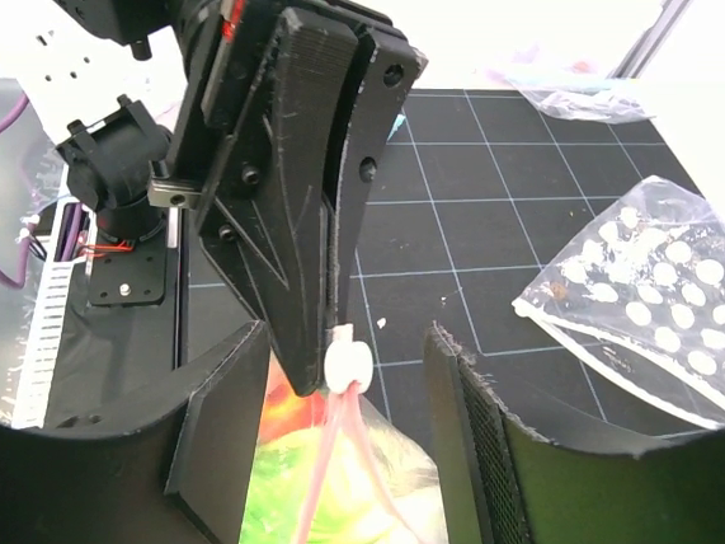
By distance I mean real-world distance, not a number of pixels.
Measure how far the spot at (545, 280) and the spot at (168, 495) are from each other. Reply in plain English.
I get 55.2 centimetres.

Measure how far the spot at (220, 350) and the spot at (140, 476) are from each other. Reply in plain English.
I get 5.5 centimetres.

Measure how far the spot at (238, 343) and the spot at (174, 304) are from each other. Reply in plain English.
I get 39.9 centimetres.

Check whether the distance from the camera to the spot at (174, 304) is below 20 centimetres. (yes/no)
No.

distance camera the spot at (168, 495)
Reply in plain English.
About 6.9 centimetres.

